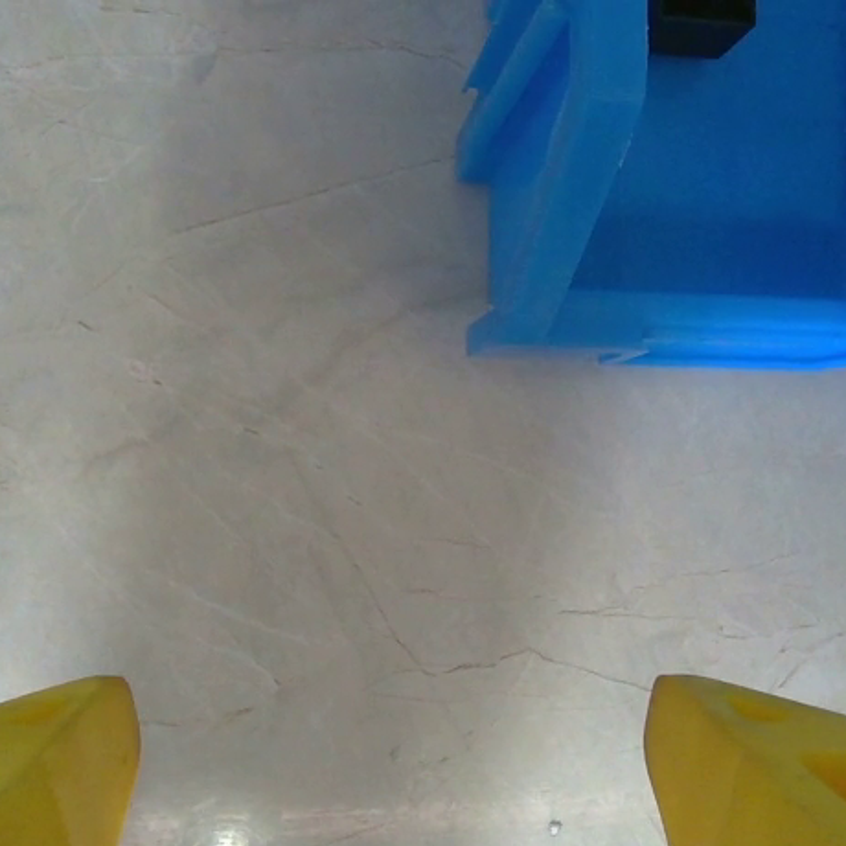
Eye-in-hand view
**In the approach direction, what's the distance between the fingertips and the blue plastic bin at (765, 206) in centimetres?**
18.8 cm.

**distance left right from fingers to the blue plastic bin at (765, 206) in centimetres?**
13.0 cm right.

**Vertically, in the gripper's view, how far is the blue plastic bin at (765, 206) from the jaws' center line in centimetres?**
3.8 cm up.

